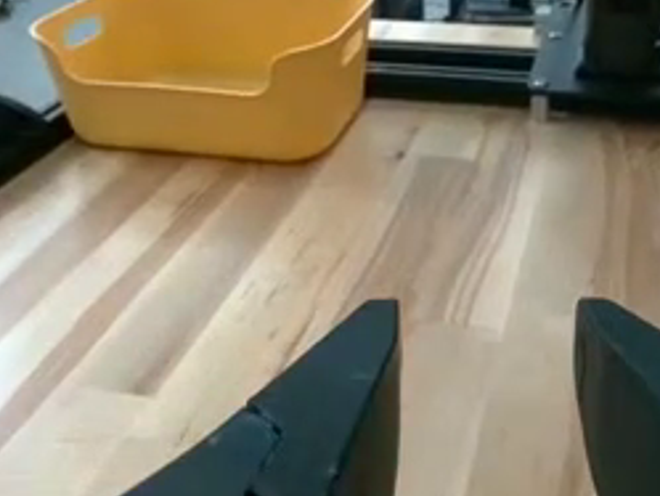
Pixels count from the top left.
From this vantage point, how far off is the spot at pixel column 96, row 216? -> About 20in
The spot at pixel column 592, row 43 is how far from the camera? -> About 23in
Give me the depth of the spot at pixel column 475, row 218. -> About 19in
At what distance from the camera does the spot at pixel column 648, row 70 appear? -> About 22in
